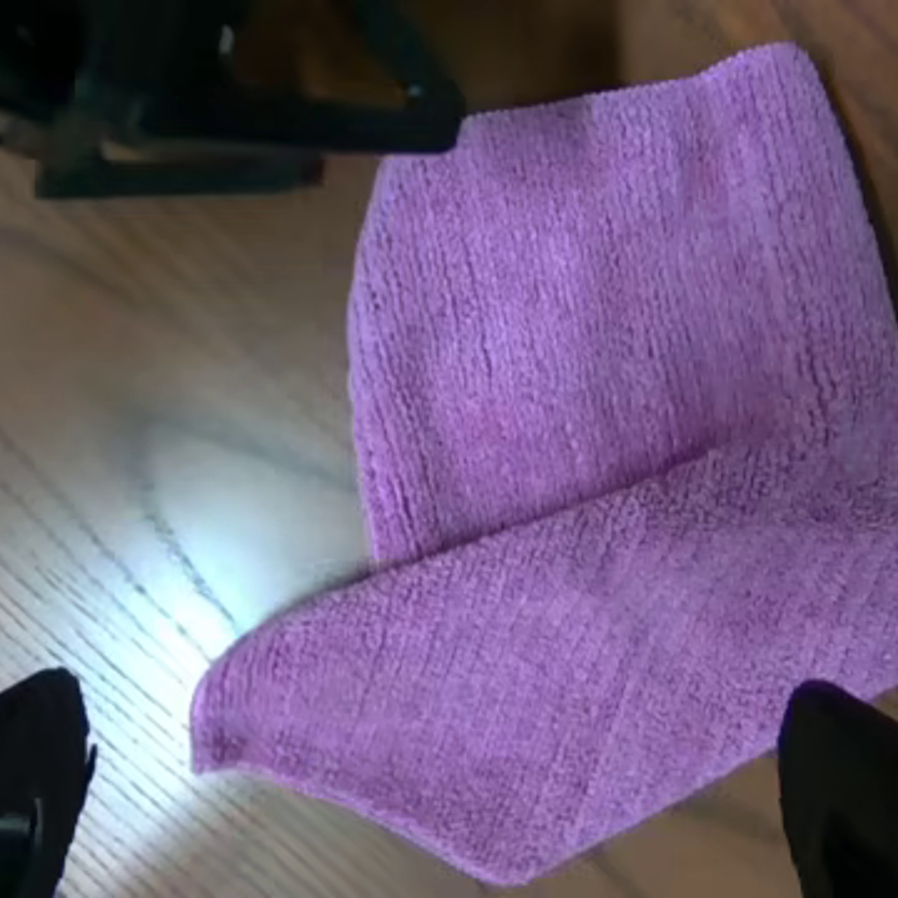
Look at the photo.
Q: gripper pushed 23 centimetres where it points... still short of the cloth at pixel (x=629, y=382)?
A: no
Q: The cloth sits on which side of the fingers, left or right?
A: right
